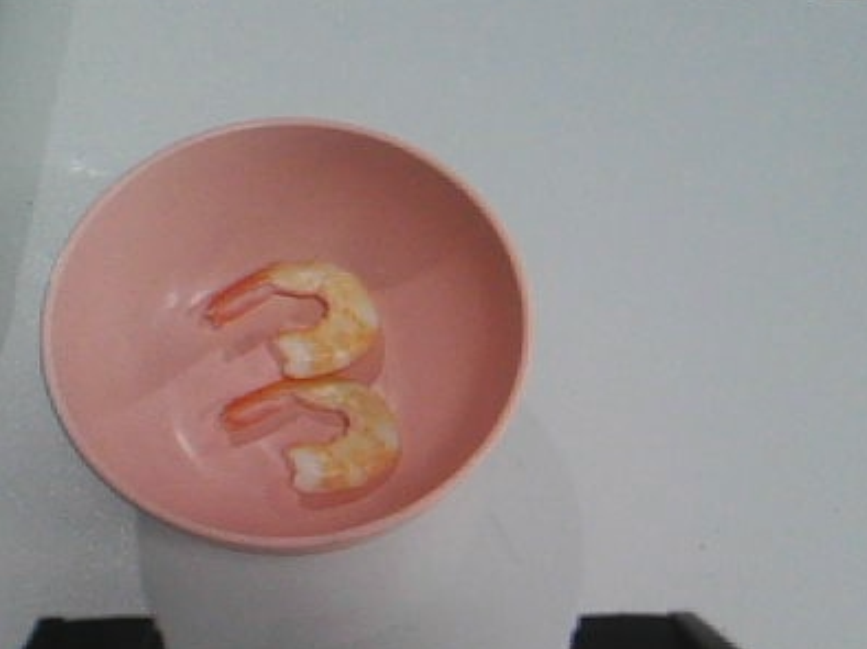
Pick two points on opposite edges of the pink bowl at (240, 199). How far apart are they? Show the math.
Physical size ≈ 13.3 cm
Opposite edges: (42, 336), (527, 336)
Size in the image = 527 - 42 = 485 px
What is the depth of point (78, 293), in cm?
31.0
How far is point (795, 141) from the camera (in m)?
0.40
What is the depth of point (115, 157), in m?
0.39
